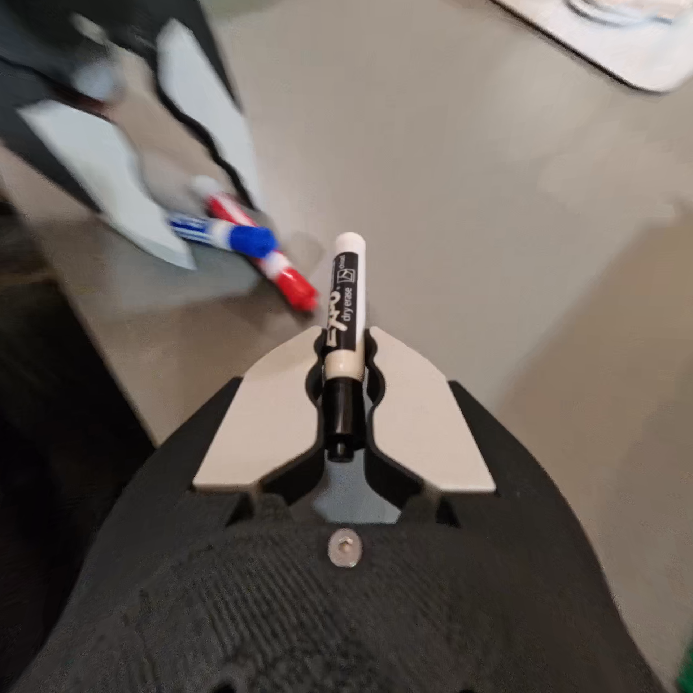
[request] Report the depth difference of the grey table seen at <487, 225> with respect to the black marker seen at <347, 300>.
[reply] About 8.2 centimeters.
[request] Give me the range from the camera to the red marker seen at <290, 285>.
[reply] About 17.6 centimeters.
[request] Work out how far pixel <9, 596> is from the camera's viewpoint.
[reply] About 15.3 centimeters.
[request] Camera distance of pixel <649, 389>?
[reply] About 17.6 centimeters.
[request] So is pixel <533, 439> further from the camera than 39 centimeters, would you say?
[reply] Nope.
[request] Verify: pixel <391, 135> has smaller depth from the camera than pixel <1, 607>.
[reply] Nope.
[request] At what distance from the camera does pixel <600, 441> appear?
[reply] About 16.7 centimeters.
